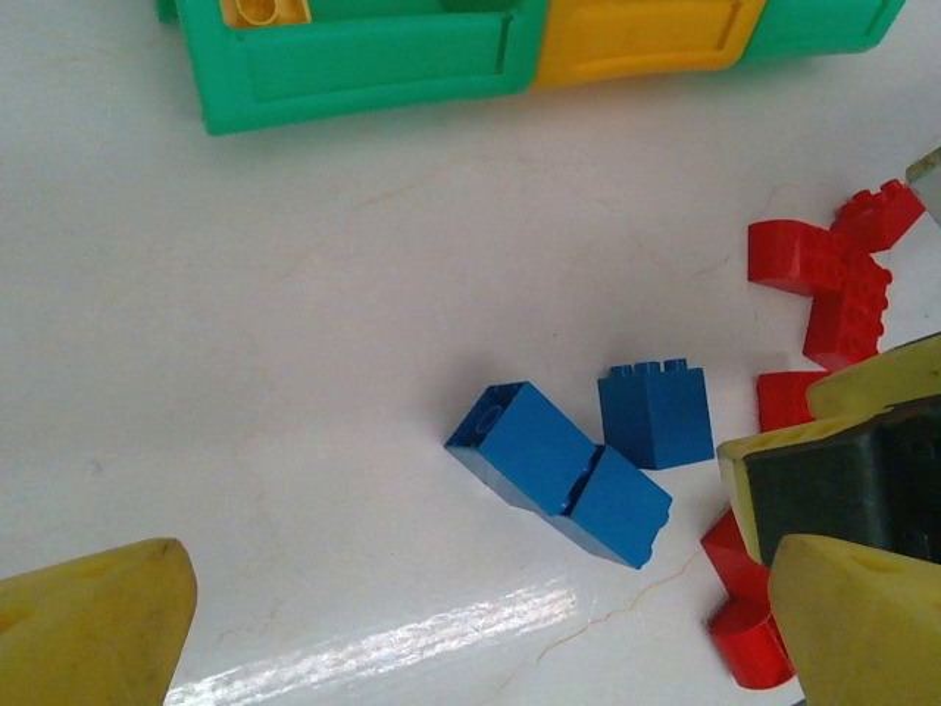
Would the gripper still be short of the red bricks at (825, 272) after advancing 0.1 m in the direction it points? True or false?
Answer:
true
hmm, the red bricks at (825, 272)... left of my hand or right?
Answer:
right
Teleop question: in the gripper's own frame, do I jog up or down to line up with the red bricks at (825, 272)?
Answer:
down
